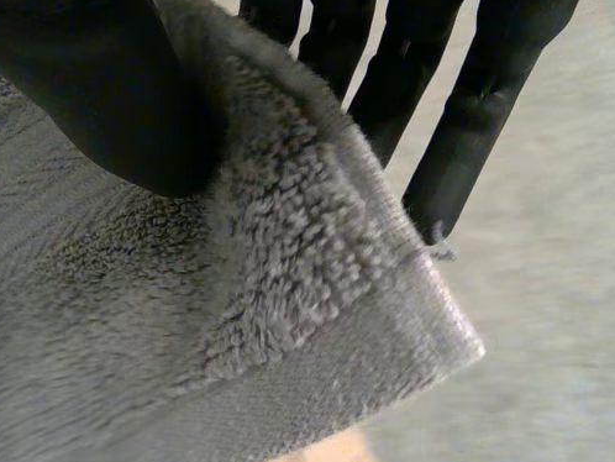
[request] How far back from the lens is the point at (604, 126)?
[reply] 58.0 cm
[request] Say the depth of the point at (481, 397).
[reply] 68.5 cm
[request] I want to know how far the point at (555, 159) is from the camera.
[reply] 60.1 cm
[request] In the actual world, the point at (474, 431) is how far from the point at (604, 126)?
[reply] 43.4 cm
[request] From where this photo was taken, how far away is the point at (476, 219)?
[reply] 64.1 cm
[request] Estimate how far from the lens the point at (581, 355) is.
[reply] 63.7 cm
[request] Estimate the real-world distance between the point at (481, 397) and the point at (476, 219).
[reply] 25.0 cm
